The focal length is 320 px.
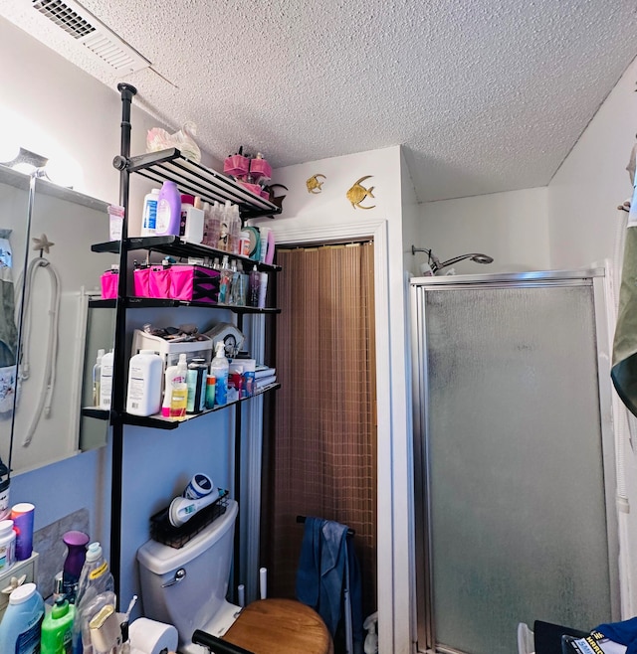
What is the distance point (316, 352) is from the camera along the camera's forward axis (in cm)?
165

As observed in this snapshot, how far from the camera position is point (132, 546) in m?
1.10

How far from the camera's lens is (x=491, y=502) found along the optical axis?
1.33 metres

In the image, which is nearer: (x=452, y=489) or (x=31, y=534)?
(x=31, y=534)

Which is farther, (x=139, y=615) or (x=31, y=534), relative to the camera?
(x=139, y=615)

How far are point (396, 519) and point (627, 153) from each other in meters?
1.57

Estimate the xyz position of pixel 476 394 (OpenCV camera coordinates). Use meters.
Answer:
(0.67, 0.29, 1.36)

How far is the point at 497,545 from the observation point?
51.7 inches

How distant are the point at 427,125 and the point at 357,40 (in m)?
0.52

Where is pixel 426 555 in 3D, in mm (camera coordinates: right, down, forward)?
(467, 988, 1379)

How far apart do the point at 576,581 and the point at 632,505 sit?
0.40 metres

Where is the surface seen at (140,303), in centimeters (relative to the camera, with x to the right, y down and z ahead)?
(-56, -7, 101)

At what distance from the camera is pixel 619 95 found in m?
1.05

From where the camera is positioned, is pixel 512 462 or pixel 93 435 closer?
pixel 93 435

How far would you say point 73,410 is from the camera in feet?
3.05

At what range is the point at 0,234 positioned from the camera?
0.77 m

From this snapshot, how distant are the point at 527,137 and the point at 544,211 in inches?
29.8

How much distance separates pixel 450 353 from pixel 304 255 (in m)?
0.87

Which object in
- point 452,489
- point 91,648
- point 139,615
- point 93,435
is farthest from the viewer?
point 452,489

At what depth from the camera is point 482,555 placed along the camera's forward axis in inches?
52.3

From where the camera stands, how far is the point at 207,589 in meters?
1.19

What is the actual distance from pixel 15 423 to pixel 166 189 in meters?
0.78

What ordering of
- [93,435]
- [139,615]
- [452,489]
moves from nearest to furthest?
1. [93,435]
2. [139,615]
3. [452,489]
